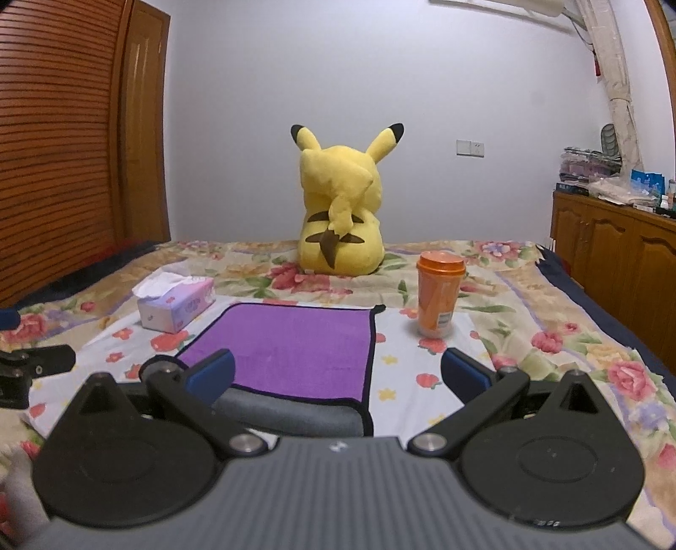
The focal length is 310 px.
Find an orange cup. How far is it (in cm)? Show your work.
Position in the image: (440, 270)
Edge pixels: (418, 294), (458, 294)
Size in pixels = 458 − 418 = 40 px
True size ≈ 6.5 cm
Distance = focal length × true size ÷ size in pixels = 310 × 6.5 ÷ 40 = 50.4 cm
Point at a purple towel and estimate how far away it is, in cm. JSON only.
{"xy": [294, 352], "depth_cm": 45.8}
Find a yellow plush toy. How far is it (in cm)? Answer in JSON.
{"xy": [341, 241], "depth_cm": 79.8}
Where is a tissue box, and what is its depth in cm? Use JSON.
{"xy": [170, 312], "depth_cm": 48.3}
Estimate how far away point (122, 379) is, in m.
0.358
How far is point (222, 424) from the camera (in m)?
0.061
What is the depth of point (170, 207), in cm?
192.6
